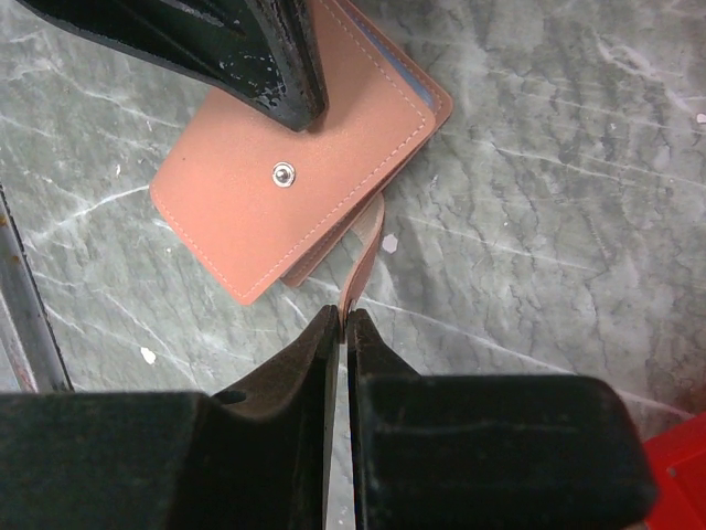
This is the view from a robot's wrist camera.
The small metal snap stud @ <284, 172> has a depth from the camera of 15.4 centimetres.
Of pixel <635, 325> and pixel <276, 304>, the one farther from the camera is pixel <276, 304>.
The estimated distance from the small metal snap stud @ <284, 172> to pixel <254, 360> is 10.9 centimetres.
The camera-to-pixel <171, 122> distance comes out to 19.5 centimetres.
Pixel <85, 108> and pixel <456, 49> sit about 17.7 centimetres from each other.
